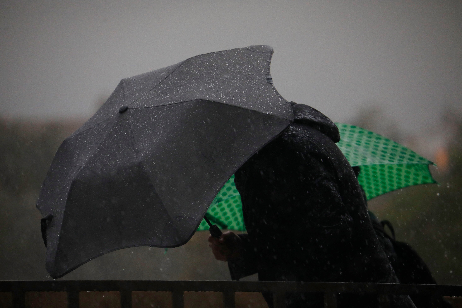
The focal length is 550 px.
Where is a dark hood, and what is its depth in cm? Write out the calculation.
Position in the image: (315, 120)
Edges: (290, 103), (339, 136)
Span in pixels = sqrt((339 - 290)^2 + (136 - 103)^2) = 59 px
Actual span: about 18.3 cm
Depth = focal length * actual span / span in pixels = 550 * 18.3 / 59 = 170.6 cm
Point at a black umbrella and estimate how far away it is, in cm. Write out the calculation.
Position in the image: (157, 156)
Edges: (46, 244), (271, 54)
Span in pixels = sqrt((271 - 46)^2 + (244 - 54)^2) = 294 px
Actual span: about 81.8 cm
Depth = focal length * actual span / span in pixels = 550 * 81.8 / 294 = 153.0 cm
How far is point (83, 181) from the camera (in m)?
1.556
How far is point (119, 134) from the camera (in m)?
1.612
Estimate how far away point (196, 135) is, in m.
1.526
